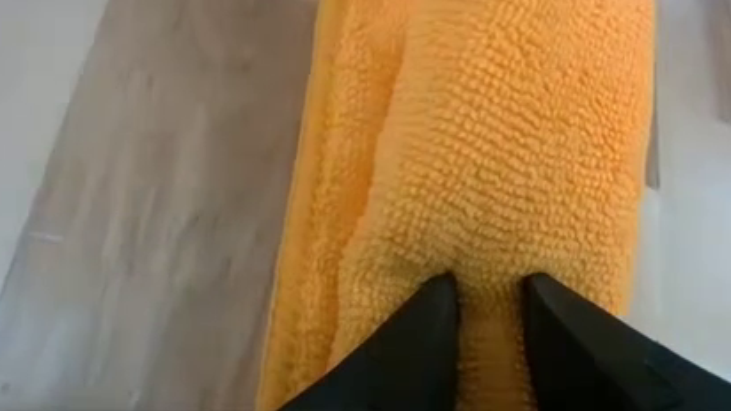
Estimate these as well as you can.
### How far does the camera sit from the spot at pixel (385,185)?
Approximately 10.4 centimetres.

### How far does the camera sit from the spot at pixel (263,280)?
Approximately 11.1 centimetres.

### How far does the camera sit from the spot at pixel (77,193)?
Approximately 10.8 centimetres.

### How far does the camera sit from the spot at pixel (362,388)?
Approximately 6.4 centimetres.

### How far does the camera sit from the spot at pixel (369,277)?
Approximately 10.1 centimetres.

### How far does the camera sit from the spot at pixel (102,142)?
Approximately 11.1 centimetres.

